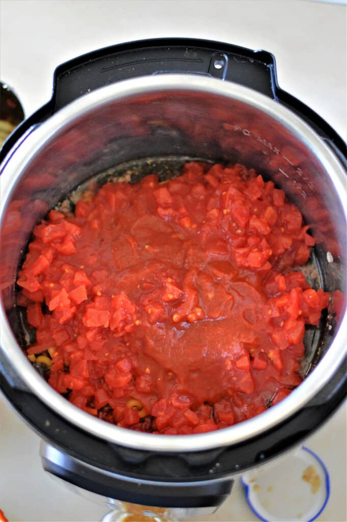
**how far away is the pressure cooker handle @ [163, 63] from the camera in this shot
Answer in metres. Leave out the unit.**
0.508

